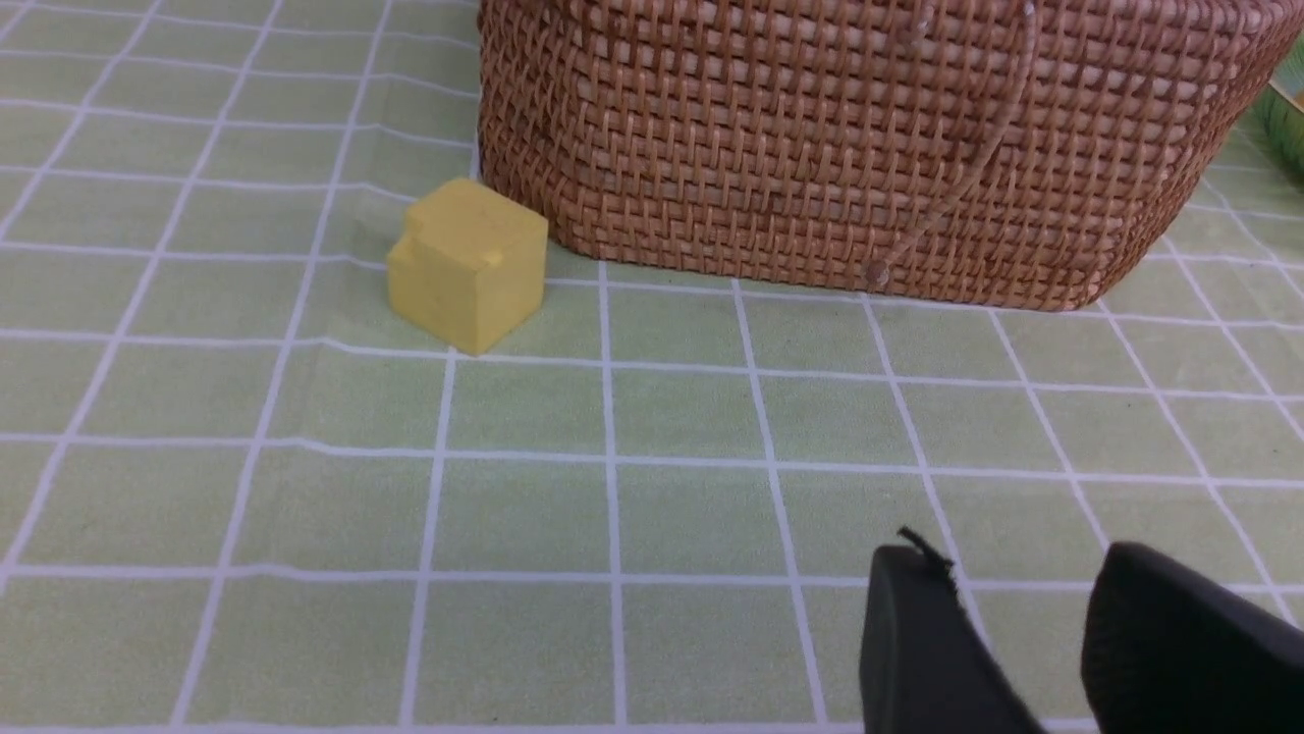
<question>In the actual world, the yellow cube at pixel (464, 261) is how far from the basket at pixel (921, 149), in inches?</question>
<answer>5.8</answer>
<question>How much is the width of the yellow cube at pixel (464, 261), in inches?</question>
<answer>2.0</answer>
<question>At what distance from the camera does the basket at pixel (921, 149) appear, in inches?</question>
<answer>11.5</answer>
